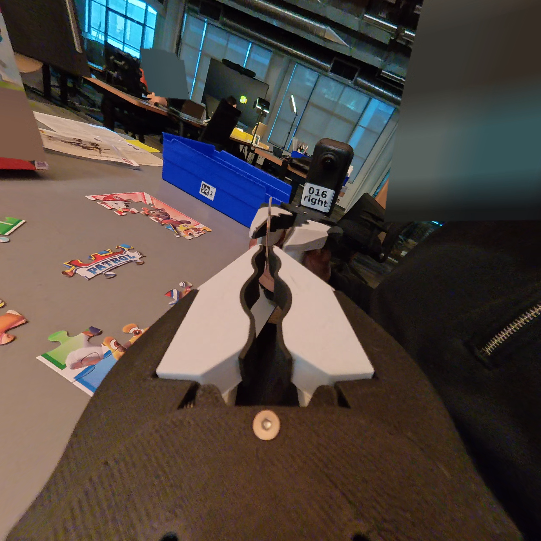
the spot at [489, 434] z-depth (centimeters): 15
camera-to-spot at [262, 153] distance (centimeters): 168
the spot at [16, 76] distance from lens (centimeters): 30
